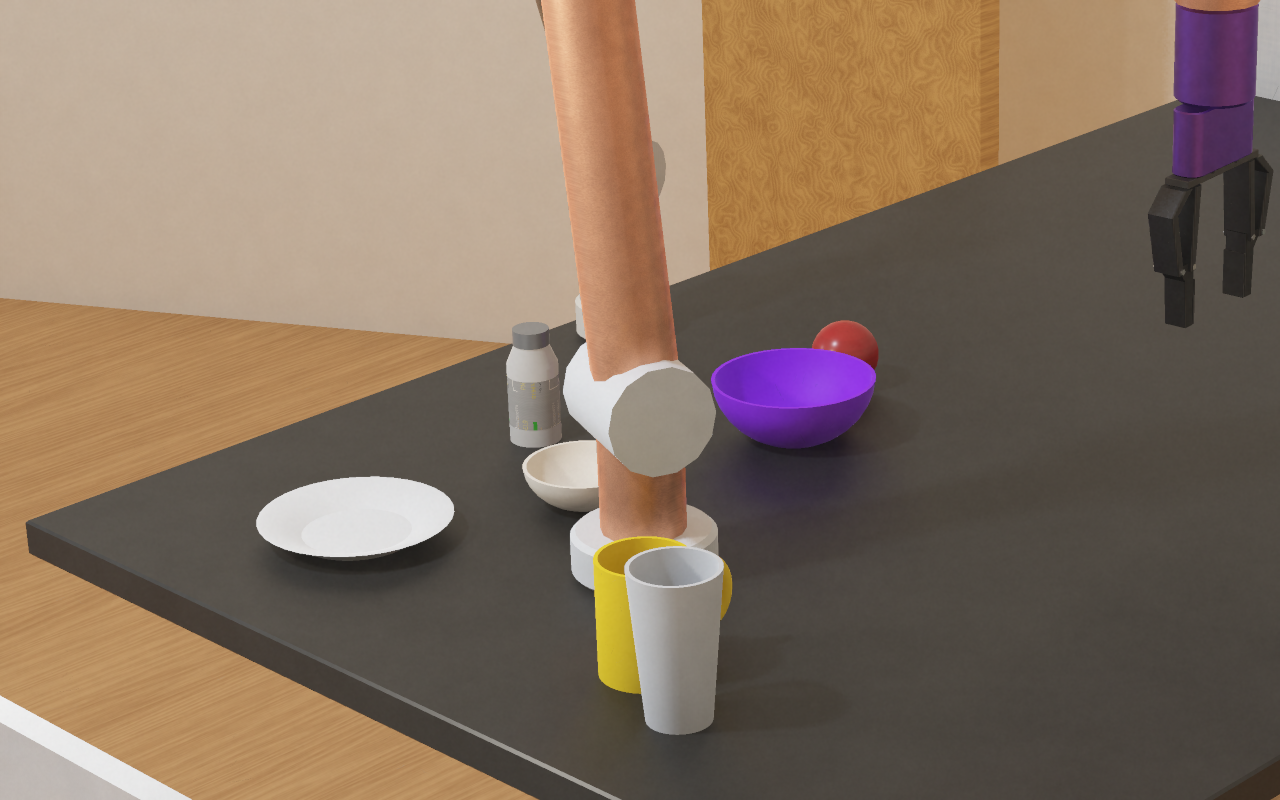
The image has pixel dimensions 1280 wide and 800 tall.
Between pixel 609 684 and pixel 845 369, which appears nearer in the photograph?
pixel 609 684

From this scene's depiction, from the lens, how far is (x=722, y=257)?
4599 mm

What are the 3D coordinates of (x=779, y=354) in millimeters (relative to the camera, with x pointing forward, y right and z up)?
(2654, 115, 38)

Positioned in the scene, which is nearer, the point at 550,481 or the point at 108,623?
the point at 550,481

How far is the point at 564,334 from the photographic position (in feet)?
9.346

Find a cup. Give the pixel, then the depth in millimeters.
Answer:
[676, 634], 2101 millimeters

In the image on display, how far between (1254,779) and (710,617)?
36.6cm

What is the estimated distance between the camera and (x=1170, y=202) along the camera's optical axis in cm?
241.2

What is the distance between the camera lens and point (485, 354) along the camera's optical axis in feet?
9.218

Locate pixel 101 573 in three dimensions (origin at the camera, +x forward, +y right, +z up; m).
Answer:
(2.447, -0.411, -0.132)

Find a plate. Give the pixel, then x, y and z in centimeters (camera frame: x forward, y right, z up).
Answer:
(355,517), at (248.0, -22.0, -9.1)

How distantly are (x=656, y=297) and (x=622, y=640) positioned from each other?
0.255m

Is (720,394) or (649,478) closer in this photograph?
(649,478)

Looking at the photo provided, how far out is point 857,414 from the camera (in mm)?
2567

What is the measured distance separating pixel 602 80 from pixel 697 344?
0.642m

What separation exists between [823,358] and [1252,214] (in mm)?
377

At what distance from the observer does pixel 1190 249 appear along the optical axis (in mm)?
2435

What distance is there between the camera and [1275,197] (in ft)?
10.268

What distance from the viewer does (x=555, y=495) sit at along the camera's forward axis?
245.7 cm
